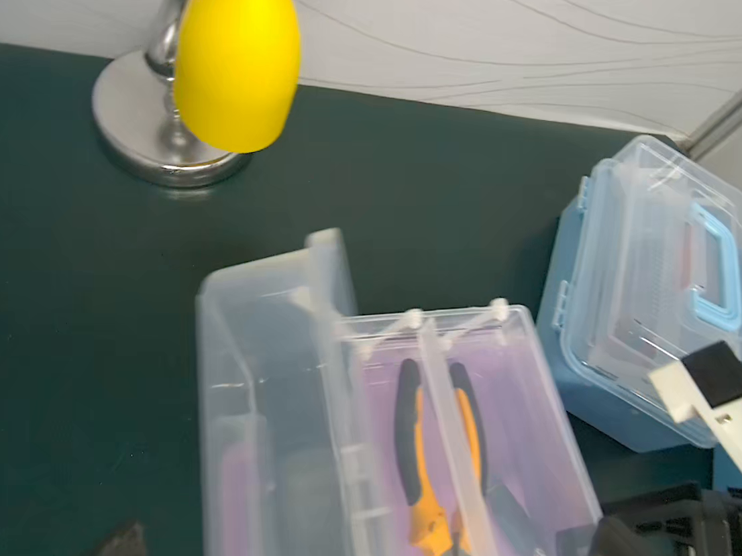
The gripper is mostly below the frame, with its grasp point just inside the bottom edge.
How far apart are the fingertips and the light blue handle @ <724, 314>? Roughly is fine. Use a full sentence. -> The distance from the fingertips to the light blue handle @ <724, 314> is 39 cm.
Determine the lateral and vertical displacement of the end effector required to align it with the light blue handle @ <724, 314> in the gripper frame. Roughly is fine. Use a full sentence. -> To center the light blue handle @ <724, 314> on the tool axis, the gripper moves 29 cm to the right and 9 cm down.
